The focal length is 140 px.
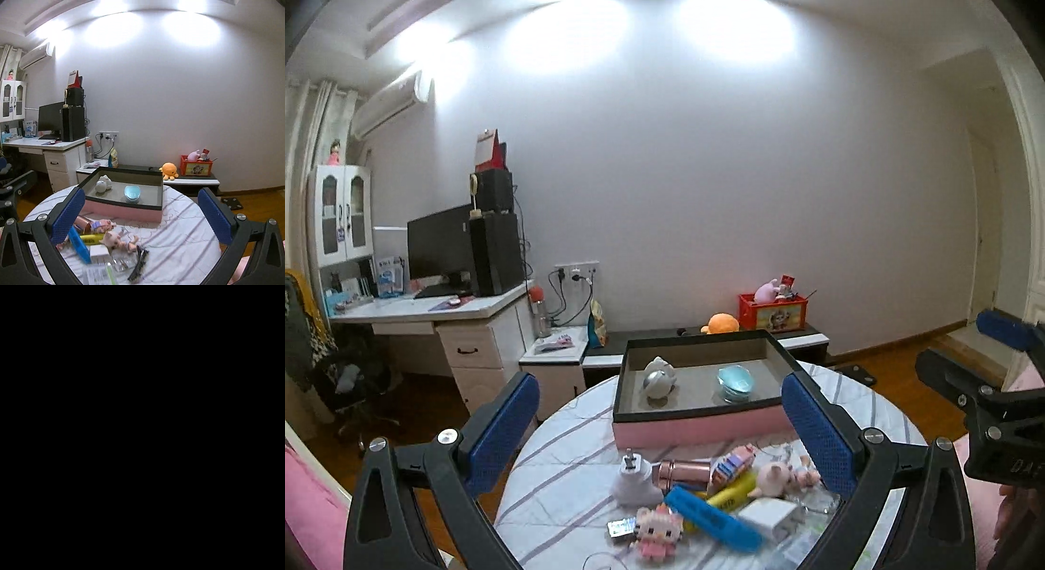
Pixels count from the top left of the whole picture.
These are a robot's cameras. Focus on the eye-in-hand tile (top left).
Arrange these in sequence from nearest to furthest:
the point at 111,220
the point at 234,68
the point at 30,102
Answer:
the point at 111,220 → the point at 234,68 → the point at 30,102

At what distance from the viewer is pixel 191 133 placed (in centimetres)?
142.9

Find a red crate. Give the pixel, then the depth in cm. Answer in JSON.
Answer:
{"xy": [195, 167], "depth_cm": 127.7}

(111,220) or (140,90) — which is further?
(140,90)

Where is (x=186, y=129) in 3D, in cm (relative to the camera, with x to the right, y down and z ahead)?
(48.1, -14.4, 142.9)

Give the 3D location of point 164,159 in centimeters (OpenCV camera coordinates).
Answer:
(25.8, 19.2, 151.9)

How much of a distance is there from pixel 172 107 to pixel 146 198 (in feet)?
3.81

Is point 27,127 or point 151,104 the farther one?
point 27,127

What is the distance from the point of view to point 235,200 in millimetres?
1350

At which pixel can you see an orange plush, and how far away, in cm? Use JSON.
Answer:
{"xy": [168, 169], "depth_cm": 123.3}

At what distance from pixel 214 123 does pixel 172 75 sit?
713mm

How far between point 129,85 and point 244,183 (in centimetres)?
199.1

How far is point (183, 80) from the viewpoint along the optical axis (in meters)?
1.33

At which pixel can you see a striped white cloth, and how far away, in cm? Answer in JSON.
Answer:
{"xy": [182, 236], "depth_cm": 26.1}

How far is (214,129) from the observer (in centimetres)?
138.7

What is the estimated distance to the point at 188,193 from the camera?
1.16 meters

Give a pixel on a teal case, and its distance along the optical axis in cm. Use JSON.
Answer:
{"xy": [132, 192], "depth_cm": 41.4}

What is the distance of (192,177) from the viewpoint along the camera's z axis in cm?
125.7

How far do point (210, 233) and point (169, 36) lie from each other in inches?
70.93

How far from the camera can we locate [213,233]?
0.846ft

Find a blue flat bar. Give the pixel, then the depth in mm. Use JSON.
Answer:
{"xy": [78, 244], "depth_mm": 200}

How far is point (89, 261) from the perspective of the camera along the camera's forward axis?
0.566 ft
